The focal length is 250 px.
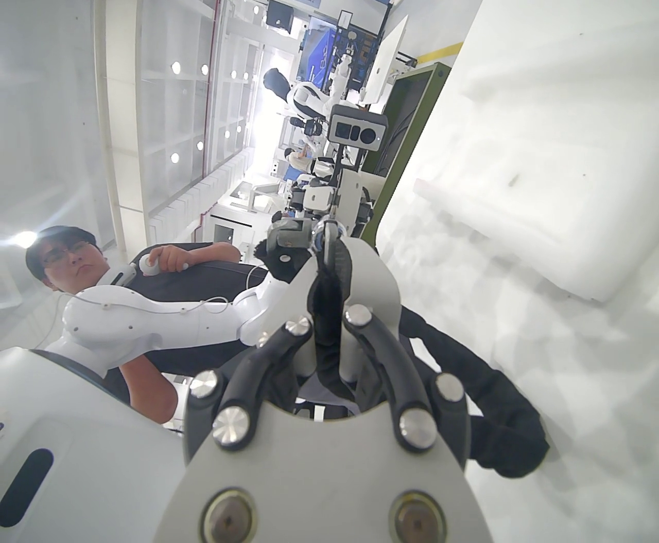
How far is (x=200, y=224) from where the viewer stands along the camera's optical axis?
6.359m

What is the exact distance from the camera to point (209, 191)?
6.343 m

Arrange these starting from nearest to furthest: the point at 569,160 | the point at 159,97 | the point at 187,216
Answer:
1. the point at 569,160
2. the point at 159,97
3. the point at 187,216

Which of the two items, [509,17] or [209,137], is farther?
[209,137]

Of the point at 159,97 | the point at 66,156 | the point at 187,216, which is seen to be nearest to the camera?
the point at 66,156

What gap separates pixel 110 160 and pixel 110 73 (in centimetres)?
149.1

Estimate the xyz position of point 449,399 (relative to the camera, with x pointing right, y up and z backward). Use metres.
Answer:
(0.034, -0.039, -0.067)

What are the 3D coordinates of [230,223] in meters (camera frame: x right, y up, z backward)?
(-2.546, 0.944, -6.394)

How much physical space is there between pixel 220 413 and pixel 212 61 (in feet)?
25.748

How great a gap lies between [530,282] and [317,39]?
19.800 feet

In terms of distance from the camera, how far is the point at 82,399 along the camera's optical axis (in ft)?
0.887

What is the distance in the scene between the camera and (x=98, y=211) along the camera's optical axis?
460.3cm

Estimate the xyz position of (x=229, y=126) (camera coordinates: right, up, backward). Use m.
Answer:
(-2.663, 3.595, -6.522)

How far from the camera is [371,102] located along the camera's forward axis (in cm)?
199.8

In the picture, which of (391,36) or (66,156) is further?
(66,156)

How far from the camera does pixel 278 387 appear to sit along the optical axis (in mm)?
79

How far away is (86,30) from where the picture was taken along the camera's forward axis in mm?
3399

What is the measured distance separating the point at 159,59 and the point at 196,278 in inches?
243.96

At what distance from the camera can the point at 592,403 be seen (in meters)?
0.141

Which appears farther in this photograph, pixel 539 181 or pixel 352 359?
pixel 539 181

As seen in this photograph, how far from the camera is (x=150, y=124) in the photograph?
478.0 centimetres

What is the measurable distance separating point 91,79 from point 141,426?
6069 mm

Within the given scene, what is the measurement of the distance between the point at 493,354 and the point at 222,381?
0.797 ft
